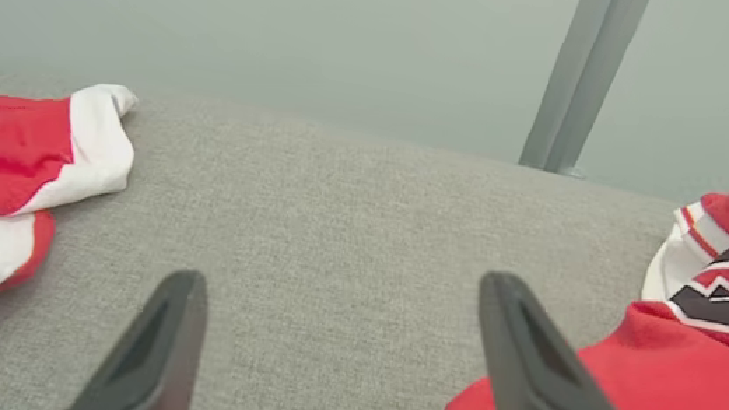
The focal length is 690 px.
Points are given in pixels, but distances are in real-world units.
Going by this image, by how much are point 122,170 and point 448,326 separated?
0.165m

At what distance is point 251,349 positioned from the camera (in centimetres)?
25.3

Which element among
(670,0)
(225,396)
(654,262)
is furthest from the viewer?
(670,0)

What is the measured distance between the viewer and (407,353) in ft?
0.889

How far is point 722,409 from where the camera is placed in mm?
214

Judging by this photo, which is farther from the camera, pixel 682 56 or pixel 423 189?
pixel 682 56

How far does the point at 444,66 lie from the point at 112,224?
0.506 meters

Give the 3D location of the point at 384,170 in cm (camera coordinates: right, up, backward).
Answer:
(1.1, 1.9, -39.8)

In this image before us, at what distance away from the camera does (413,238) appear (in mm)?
343

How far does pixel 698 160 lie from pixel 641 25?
0.590 feet

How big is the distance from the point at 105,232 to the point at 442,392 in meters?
0.158

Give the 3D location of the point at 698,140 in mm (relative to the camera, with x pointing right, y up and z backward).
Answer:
(366, 68, -787)

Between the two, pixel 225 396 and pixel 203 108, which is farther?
pixel 203 108

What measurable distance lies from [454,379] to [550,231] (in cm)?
14.3

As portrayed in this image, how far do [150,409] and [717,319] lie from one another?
0.230 meters

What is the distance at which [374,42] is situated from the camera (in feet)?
2.378

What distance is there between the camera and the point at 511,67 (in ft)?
2.453

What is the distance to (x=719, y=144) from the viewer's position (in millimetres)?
790

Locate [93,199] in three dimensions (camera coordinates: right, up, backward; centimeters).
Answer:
(-12.5, 0.2, -31.1)

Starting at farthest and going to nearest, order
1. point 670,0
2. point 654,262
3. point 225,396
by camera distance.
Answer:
point 670,0 > point 654,262 > point 225,396

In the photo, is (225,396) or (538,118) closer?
(225,396)

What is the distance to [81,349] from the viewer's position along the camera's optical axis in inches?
9.31

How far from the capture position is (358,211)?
352 millimetres
